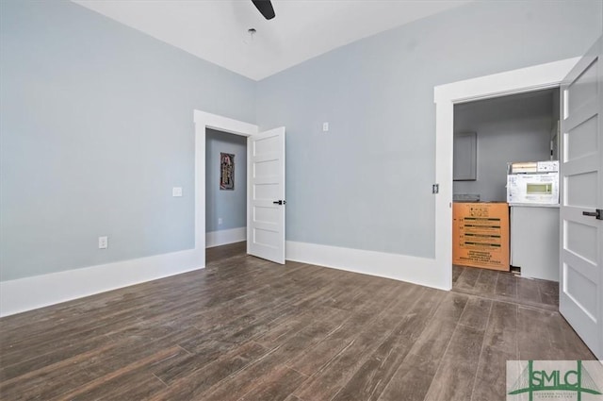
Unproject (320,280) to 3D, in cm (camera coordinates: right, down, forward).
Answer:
(23, 95, 309)

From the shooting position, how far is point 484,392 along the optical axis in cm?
132

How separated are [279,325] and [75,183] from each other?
8.14ft

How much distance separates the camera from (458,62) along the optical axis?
2.73m

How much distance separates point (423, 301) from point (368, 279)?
0.73 meters

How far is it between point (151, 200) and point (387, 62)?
3.34 m

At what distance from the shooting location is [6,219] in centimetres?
226

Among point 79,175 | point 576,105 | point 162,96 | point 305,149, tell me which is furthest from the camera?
point 305,149

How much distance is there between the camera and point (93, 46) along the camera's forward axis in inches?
108

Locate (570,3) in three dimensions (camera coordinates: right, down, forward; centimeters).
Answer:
(229, -167, 222)

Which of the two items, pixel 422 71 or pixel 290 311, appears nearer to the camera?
pixel 290 311

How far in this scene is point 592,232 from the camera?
178cm

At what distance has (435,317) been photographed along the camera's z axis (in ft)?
7.06

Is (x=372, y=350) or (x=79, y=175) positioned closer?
(x=372, y=350)

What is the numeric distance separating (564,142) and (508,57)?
3.15 ft

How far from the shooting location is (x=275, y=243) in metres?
3.94

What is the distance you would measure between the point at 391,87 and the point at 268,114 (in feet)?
6.80

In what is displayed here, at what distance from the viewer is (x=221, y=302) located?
8.15 ft

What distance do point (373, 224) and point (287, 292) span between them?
1.37 metres

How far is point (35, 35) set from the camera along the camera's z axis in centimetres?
240

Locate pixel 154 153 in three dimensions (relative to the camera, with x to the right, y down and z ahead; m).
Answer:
(-1.83, -0.58, 3.23)

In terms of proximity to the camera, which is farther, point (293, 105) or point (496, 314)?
point (293, 105)

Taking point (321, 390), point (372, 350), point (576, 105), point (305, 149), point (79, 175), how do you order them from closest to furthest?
point (321, 390) → point (372, 350) → point (576, 105) → point (79, 175) → point (305, 149)
